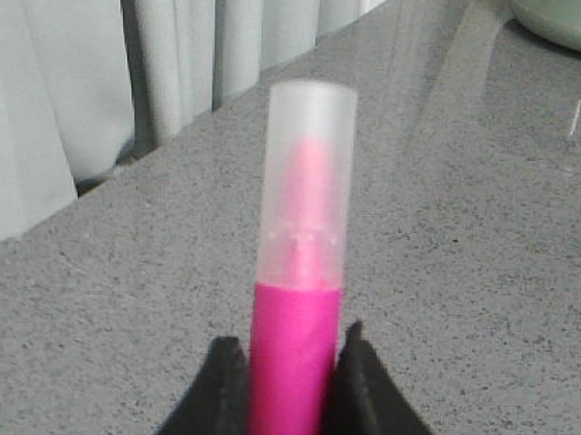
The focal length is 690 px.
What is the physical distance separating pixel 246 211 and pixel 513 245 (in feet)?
0.66

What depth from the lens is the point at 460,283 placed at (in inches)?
19.13

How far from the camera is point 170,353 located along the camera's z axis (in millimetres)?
415

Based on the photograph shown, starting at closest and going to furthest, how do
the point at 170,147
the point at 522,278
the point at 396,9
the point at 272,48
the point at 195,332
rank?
the point at 195,332, the point at 522,278, the point at 170,147, the point at 272,48, the point at 396,9

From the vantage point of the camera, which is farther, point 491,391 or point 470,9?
point 470,9

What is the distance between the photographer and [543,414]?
1.319 ft

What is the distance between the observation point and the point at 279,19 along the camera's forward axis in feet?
2.38

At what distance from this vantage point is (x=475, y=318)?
0.46 metres

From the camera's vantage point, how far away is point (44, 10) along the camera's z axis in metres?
0.47

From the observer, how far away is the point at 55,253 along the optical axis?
473 millimetres

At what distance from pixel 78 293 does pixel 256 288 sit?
0.36 meters

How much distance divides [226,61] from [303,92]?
22.52 inches

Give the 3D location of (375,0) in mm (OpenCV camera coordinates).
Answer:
(109, -279, 888)

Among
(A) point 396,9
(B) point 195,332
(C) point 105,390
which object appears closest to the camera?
(C) point 105,390

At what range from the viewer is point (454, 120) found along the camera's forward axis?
0.67 metres

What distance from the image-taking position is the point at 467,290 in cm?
48.0

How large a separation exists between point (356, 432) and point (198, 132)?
54.5 cm

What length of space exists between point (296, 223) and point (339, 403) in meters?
0.03

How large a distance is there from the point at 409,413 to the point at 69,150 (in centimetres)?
50.0

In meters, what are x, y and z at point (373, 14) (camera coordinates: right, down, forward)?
(0.105, -0.256, 0.872)

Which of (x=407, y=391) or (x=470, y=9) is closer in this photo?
(x=407, y=391)

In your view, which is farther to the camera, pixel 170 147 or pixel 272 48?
pixel 272 48

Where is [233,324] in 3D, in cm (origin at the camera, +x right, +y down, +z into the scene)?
(-3.5, 6.6, 43.7)
